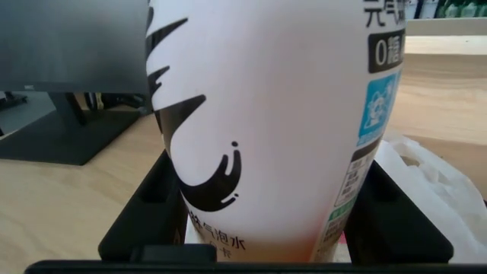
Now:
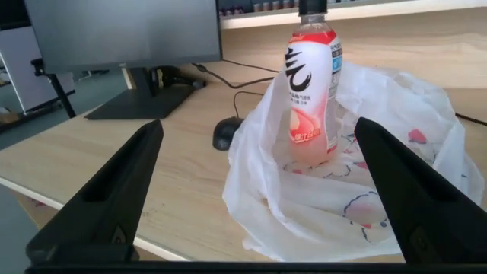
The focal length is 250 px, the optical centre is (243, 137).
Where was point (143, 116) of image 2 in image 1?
[54, 159]
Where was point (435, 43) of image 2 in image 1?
[443, 86]
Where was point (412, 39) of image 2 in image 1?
[414, 78]
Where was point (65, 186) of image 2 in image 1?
out of view
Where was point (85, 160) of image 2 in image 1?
out of view
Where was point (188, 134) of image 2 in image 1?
[105, 200]
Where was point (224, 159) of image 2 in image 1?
hidden
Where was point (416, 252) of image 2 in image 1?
on the gripper
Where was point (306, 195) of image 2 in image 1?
out of view
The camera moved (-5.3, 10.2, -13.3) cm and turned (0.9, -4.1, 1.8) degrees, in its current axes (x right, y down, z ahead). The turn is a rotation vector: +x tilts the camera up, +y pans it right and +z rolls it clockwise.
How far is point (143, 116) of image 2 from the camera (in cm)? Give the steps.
Same point in image 1: (54, 159)
Lens distortion: small
With the camera's turn undone = (54, 159) rotated by (-0.9, 4.1, -1.8) degrees = (81, 167)
Shift in x = 81 - 143 = -62 px
Pixels from centre = 81 - 243 = -162 px
Depth = (focal length * move right - pixels from centre * move ahead) / shift = (250 * (-5.3) - (-162) * (-13.3)) / (-62) = (-1325 - 2154.6) / (-62) = -3479.6 / (-62) = 56.1 cm
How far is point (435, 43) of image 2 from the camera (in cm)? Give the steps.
Same point in image 1: (443, 86)
Lens distortion: small
With the camera's turn undone = (443, 86) rotated by (-0.9, 4.1, -1.8) degrees = (472, 80)
Shift in x = 472 - 435 = 37 px
Pixels from centre = 472 - 243 = 229 px
Depth = (focal length * move right - pixels from centre * move ahead) / shift = (250 * (-5.3) - 229 * (-13.3)) / 37 = (-1325 - (-3045.7)) / 37 = 1720.7 / 37 = 46.5 cm
